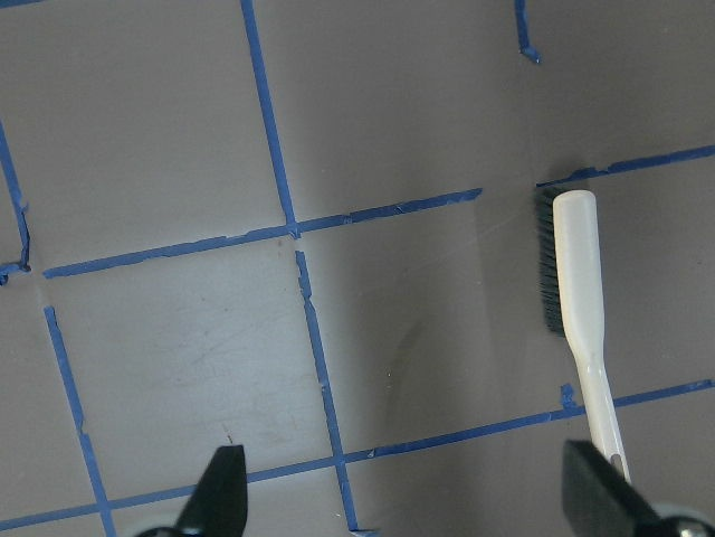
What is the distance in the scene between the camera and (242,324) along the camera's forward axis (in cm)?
50.1

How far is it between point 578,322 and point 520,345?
70 mm

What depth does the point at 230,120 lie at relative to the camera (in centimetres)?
47.3

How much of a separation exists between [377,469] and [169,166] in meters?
0.359

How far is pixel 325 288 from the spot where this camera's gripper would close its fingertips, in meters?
0.346

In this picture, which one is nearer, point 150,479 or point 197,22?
point 197,22

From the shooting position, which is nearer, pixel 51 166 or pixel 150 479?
pixel 51 166

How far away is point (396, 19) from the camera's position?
0.470 meters

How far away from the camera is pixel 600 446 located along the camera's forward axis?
461 mm

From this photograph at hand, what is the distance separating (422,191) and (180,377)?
295 millimetres

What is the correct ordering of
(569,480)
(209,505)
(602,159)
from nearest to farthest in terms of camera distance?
(209,505) → (569,480) → (602,159)

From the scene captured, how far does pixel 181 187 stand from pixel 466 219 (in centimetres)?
27.0

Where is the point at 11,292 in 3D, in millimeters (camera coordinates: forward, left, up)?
(483, 326, -21)

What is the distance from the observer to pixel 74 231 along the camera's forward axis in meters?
0.479

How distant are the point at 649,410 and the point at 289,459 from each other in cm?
37.5

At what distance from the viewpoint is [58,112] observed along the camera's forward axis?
46.3 centimetres

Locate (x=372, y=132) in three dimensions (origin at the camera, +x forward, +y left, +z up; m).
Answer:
(0.483, -0.011, 0.128)

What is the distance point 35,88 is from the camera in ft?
1.505

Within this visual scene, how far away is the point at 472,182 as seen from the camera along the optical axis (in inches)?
19.49

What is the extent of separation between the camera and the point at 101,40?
45.7cm

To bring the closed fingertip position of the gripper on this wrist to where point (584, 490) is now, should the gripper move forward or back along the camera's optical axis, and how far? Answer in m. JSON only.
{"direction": "back", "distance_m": 0.030}

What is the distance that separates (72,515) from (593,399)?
518mm

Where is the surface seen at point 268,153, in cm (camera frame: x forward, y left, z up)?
(48.0, 8.5, 10.8)

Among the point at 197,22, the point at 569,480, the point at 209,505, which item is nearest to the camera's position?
the point at 209,505

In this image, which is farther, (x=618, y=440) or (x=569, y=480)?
(x=618, y=440)

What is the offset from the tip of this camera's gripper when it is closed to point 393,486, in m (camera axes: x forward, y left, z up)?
(0.373, -0.022, -0.164)

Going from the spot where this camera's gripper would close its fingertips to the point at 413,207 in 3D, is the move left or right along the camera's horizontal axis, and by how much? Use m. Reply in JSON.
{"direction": "right", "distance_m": 0.039}
